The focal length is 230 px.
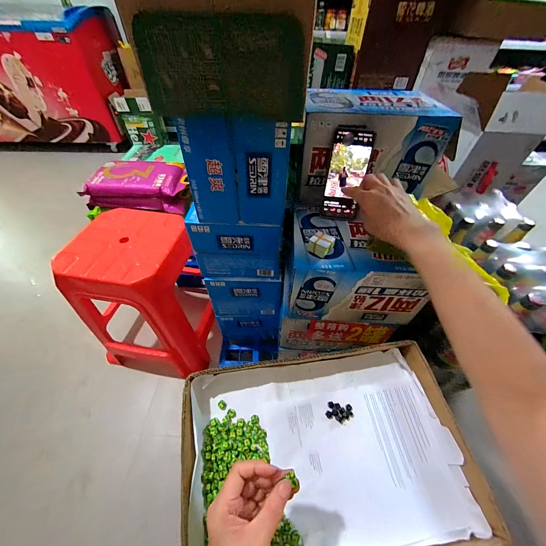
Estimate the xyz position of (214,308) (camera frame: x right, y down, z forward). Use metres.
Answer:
(-0.174, 0.107, 0.704)

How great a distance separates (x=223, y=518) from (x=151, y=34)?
1.637 feet

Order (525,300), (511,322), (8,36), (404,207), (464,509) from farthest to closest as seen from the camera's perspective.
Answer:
1. (8,36)
2. (525,300)
3. (464,509)
4. (404,207)
5. (511,322)

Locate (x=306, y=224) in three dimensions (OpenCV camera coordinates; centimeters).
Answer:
(6.8, -10.0, 48.7)

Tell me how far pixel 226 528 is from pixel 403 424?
1.138 feet

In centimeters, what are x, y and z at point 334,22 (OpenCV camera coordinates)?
(46.1, -188.9, 177.3)

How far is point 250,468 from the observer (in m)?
0.257

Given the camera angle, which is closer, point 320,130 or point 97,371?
point 320,130

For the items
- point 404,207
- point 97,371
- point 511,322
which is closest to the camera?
point 511,322

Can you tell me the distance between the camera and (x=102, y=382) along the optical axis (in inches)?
32.95

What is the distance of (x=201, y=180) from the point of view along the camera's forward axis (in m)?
0.413

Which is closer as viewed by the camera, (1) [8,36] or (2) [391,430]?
(2) [391,430]

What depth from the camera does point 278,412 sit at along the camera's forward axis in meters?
0.420

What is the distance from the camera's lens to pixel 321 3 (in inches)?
66.49

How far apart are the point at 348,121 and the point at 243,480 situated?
54.4cm

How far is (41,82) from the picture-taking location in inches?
63.04

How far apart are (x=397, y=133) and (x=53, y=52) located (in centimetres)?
226.1

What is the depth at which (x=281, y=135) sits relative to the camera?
0.357 m

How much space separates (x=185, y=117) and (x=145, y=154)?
1.168 meters

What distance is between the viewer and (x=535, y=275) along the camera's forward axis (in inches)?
18.68

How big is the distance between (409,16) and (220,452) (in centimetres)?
134.5

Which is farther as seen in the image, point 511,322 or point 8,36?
point 8,36

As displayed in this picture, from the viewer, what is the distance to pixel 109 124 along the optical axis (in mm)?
1821
